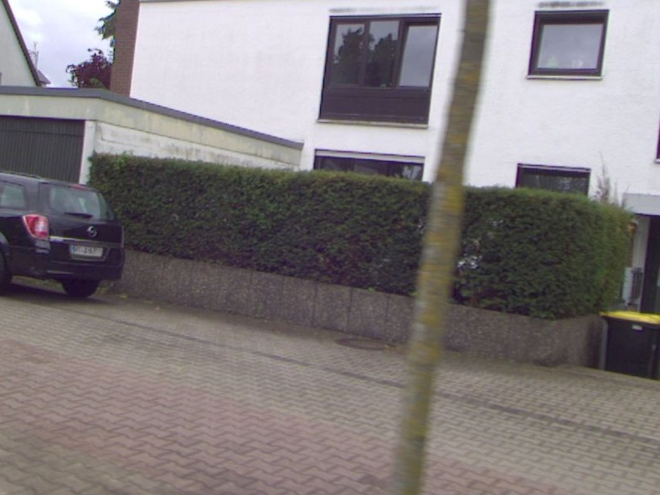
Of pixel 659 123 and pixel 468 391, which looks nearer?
pixel 468 391

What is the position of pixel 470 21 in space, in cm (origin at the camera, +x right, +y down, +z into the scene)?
(42, -65, 249)

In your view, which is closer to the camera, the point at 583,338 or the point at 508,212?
the point at 508,212

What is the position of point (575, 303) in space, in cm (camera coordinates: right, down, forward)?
(278, 61, 957)

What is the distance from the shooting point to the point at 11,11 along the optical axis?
32360 mm

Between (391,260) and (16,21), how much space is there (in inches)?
1092

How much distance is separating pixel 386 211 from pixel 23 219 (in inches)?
171

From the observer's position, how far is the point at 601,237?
1007 centimetres

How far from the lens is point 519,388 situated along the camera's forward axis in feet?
25.6

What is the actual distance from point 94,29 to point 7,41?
5.38 metres

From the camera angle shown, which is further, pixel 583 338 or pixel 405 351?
pixel 583 338

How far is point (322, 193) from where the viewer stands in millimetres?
10449

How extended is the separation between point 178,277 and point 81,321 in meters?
2.98

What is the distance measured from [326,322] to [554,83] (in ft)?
24.4

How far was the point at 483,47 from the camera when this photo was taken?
2475 millimetres

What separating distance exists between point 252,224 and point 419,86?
33.7 ft

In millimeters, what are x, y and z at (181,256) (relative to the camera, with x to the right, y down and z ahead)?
(-2128, 126, 11653)

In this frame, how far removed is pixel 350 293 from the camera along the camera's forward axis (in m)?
10.3

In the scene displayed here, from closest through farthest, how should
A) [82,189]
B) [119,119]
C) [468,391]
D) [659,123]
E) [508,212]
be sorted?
[468,391] → [508,212] → [82,189] → [119,119] → [659,123]

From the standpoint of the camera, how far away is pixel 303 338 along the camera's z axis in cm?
962

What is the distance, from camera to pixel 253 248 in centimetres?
1095

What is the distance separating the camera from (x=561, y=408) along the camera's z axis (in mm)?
7211

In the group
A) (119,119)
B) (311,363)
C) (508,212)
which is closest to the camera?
(311,363)
